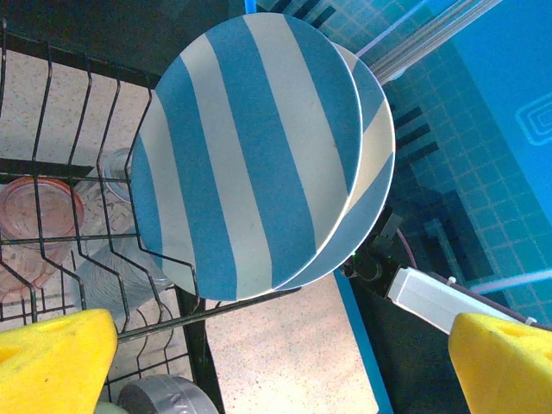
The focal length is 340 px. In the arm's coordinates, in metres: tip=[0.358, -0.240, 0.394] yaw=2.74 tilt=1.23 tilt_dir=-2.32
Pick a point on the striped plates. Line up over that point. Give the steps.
Striped plates: pixel (260, 155)
Spot straight below the gripper: (0, 405)
Offset right in the picture ≈ 0.036 m
Offset up in the picture ≈ 0.132 m
Picture right, in the arm's axes = (cos(yaw), sin(yaw)) = (cos(2.74), sin(2.74)) = (-0.920, 0.391)
Picture up, in the arm's axes = (-sin(yaw), cos(yaw)) = (-0.391, -0.920)
Move = offset right × picture right + offset up × picture up = 0.036 × (-0.920, 0.391) + 0.132 × (-0.391, -0.920) = (-0.085, -0.107) m
New position = tip + move = (0.358, -0.240) + (-0.085, -0.107) = (0.273, -0.347) m
Distance to move = √((-0.085)² + (-0.107)²) = 0.137 m
Lined up before the move (within 0.02 m)? 0.137 ≥ 0.02, so no
